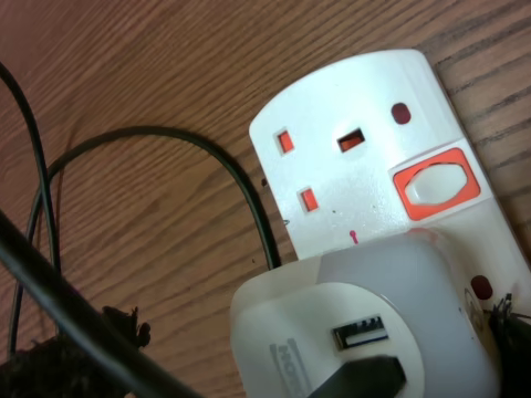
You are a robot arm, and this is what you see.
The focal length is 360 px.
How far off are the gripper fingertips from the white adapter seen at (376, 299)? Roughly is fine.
About 0.03 metres.

